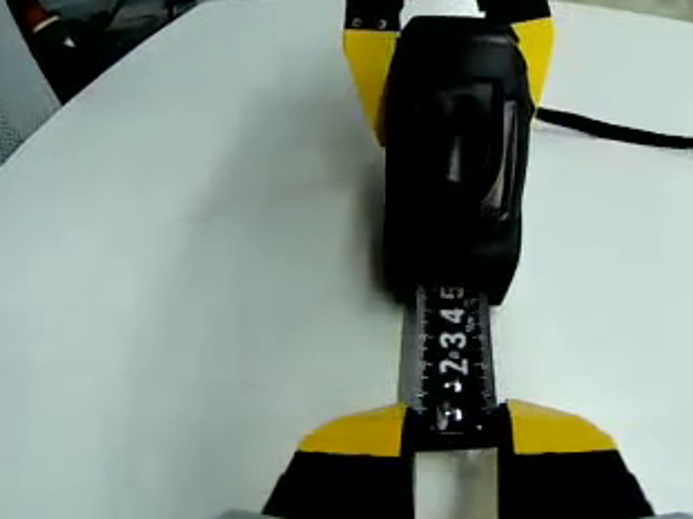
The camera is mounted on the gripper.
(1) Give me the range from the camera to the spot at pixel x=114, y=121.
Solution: Approximately 0.297 meters
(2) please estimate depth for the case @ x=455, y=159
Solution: Approximately 0.130 meters
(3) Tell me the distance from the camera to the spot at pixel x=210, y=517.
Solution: Approximately 0.124 meters
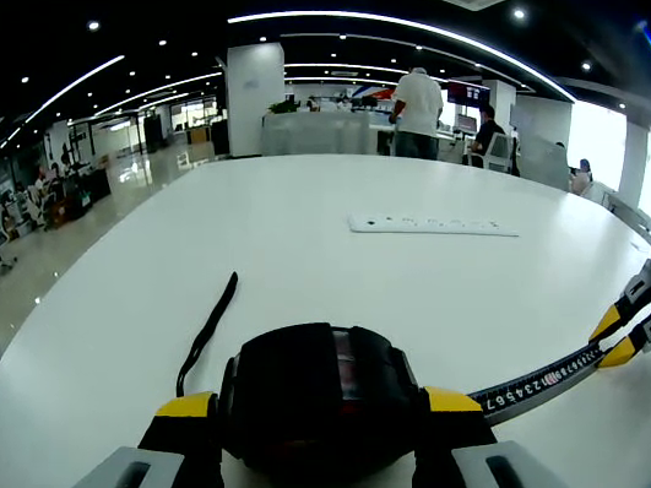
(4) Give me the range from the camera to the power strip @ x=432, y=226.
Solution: Approximately 0.371 meters
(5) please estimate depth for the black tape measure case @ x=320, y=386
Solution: Approximately 0.070 meters
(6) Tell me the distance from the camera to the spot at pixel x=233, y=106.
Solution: Approximately 4.571 meters
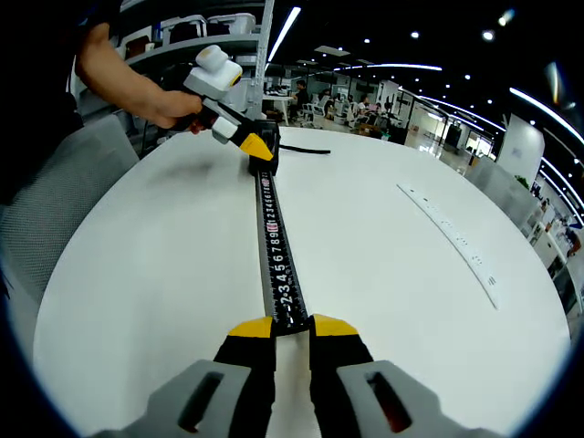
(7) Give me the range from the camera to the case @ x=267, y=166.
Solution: Approximately 0.286 meters
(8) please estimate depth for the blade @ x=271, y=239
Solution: Approximately 0.178 meters
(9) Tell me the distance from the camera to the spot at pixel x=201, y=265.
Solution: Approximately 0.161 meters
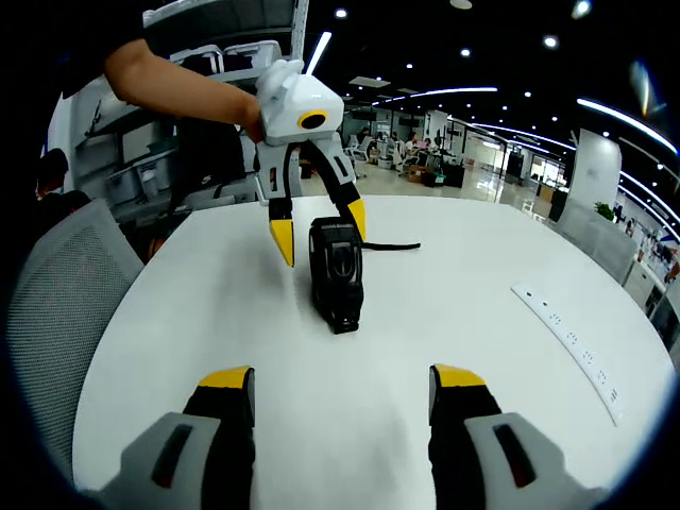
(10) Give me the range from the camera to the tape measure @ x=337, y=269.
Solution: Approximately 0.198 meters
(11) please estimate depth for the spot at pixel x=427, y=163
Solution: Approximately 4.322 meters
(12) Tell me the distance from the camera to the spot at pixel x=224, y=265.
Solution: Approximately 0.293 meters
